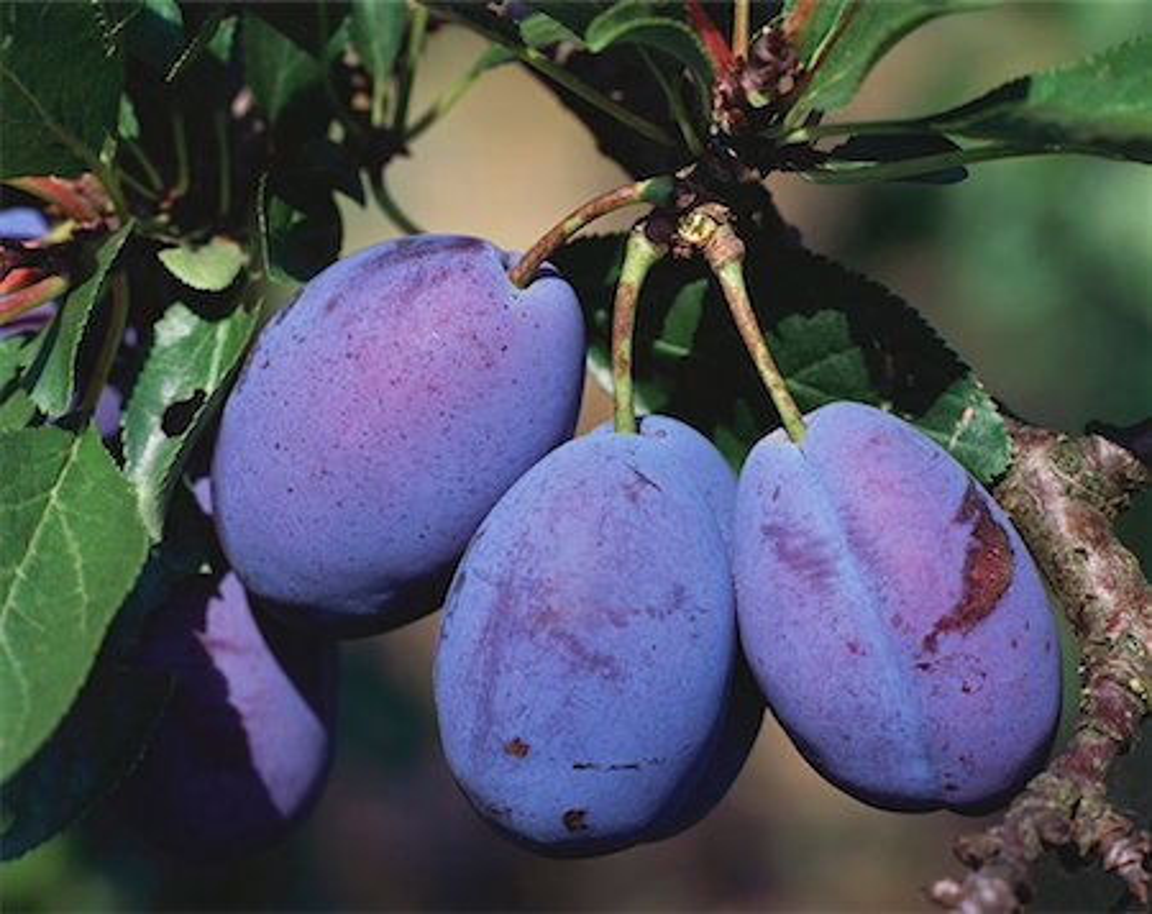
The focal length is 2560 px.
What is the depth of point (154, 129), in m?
0.356
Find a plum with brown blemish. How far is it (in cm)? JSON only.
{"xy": [590, 651], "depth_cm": 28.7}
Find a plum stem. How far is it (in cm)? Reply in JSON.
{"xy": [743, 313], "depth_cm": 30.2}
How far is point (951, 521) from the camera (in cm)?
29.3
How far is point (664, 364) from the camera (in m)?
0.330
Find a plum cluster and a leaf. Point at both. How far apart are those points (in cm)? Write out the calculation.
Plum cluster: pixel (577, 582), depth ≈ 28.8 cm
Leaf: pixel (800, 336), depth ≈ 32.0 cm
Gap in the image plane ≈ 4.0 cm
Depth gap = 32.0 - 28.8 = 3.2 cm
Distance = √(gap in the image plane² + depth gap²) = √(4.0² + 3.2²) = 5.1 cm
